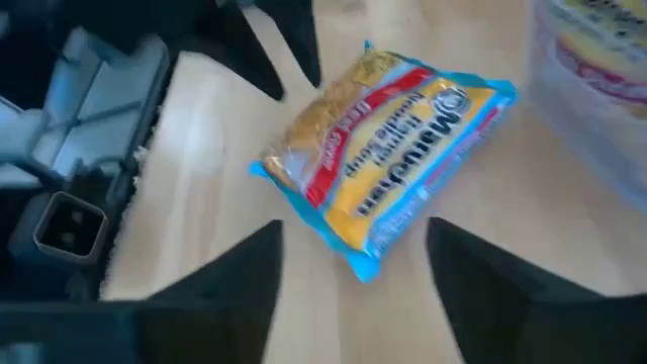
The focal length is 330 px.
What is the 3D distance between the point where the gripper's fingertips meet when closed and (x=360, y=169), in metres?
0.09

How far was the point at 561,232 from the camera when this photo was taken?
17.6 cm

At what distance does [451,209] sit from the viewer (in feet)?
0.66

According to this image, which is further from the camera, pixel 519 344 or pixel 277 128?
pixel 277 128

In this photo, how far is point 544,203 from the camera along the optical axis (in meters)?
0.19

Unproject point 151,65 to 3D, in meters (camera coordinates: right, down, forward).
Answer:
(-0.216, -0.146, 0.412)

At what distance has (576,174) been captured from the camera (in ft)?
0.62

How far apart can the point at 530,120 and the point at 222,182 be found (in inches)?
9.08

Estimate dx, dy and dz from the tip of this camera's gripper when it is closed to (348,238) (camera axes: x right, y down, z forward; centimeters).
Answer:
(0.3, 1.2, 7.2)

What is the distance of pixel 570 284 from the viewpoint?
0.204ft

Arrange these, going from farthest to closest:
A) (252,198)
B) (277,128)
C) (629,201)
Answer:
(277,128), (252,198), (629,201)

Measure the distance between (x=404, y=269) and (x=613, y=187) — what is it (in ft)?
0.40

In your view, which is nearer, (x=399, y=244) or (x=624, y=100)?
(x=624, y=100)

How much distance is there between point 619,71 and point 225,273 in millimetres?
172

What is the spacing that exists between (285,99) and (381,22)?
0.12 m

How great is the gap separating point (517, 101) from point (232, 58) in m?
0.19

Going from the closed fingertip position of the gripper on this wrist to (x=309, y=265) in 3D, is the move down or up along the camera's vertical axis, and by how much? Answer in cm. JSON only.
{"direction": "down", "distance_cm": 3.5}

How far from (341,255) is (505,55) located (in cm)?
19.5

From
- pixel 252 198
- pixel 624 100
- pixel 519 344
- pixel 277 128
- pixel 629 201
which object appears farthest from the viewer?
pixel 277 128

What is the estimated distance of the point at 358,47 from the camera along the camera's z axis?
1.004ft

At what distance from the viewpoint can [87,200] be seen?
268mm

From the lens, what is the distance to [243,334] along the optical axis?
67 mm

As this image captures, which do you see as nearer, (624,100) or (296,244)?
(624,100)

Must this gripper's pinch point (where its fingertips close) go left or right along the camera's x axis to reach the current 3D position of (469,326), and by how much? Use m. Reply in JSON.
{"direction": "right", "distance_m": 0.026}

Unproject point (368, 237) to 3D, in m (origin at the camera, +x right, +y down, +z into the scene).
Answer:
(0.024, 0.030, 0.177)

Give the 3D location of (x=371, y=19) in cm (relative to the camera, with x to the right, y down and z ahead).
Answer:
(4.8, -15.8, 32.1)

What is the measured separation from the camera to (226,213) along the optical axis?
10.03 inches
